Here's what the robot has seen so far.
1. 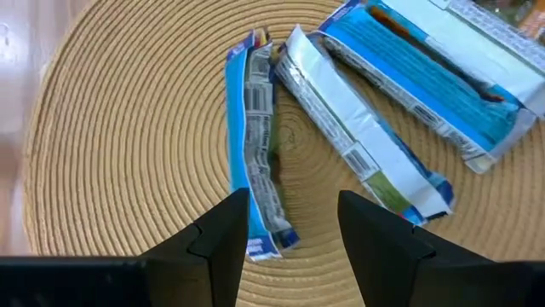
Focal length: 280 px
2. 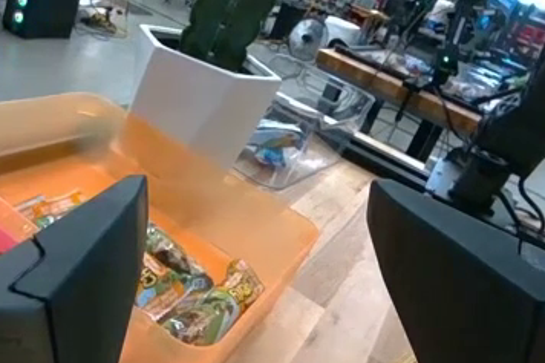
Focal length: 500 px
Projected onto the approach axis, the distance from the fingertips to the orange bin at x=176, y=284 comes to 0.183 m.
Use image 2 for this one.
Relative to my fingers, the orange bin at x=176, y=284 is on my left.
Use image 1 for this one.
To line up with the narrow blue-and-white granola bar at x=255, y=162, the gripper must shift left.
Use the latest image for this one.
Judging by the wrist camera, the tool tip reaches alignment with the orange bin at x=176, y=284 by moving down.
